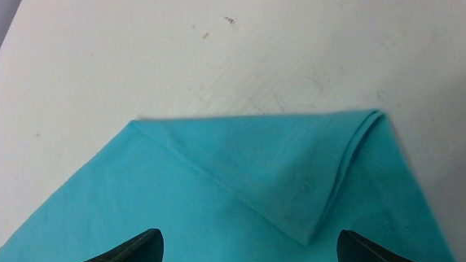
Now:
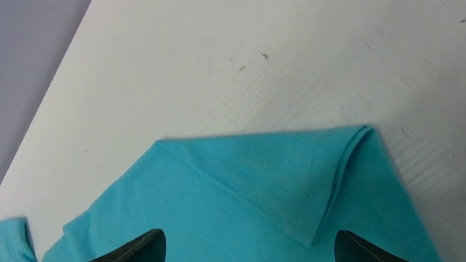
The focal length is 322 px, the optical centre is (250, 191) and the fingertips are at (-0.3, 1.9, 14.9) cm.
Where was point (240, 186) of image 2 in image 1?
[227, 176]
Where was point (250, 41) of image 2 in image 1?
[213, 6]
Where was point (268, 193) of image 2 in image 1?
[260, 184]
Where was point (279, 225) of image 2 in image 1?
[271, 220]
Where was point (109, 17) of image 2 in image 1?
out of view
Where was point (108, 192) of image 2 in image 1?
[74, 178]
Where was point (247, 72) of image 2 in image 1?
[211, 40]
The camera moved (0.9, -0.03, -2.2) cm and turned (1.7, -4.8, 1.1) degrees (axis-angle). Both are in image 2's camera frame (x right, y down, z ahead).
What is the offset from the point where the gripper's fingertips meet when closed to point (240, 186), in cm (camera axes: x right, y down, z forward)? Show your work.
Match in image 1: (227, 176)
Lens distortion: small
Corrected for the turn = (227, 176) rotated by (-1.7, 4.8, -1.1) degrees = (254, 186)
Shift in x = 254 - 240 = 14 px
Pixels from centre = 254 - 250 = 4 px
Depth = (focal length × move right - pixels from centre × move ahead) / shift = (322 × 0.9 - 4 × (-2.2)) / 14 = (289.8 - (-8.8)) / 14 = 298.6 / 14 = 21.3 cm
Right of the camera = (x - centre x) × depth / focal length = (240 - 250) × 21.3 / 322 = -0.7 cm
Down from the camera = (y - centre y) × depth / focal length = (186 - 191) × 21.3 / 322 = -0.3 cm
From the fingertips = (right, down, depth) - fingertips = (-0.7, -0.3, 21.3) - (-0.3, 1.9, 14.9) = (-0.4, -2.2, 6.4) cm
Would closing now pinch that exact spot? no
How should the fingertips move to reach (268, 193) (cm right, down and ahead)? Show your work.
Match in image 1: (260, 184)
Lens distortion: small
Corrected for the turn = (260, 184) rotated by (-1.7, 4.8, -1.1) degrees = (287, 193)
Shift in x = 287 - 268 = 19 px
Pixels from centre = 287 - 250 = 37 px
Depth = (focal length × move right - pixels from centre × move ahead) / shift = (322 × 0.9 - 37 × (-2.2)) / 19 = (289.8 - (-81.4)) / 19 = 371.2 / 19 = 19.5 cm
Right of the camera = (x - centre x) × depth / focal length = (268 - 250) × 19.5 / 322 = 1.1 cm
Down from the camera = (y - centre y) × depth / focal length = (193 - 191) × 19.5 / 322 = 0.1 cm
From the fingertips = (right, down, depth) - fingertips = (1.1, 0.1, 19.5) - (-0.3, 1.9, 14.9) = (1.4, -1.8, 4.6) cm
Would closing now pinch that exact spot? no
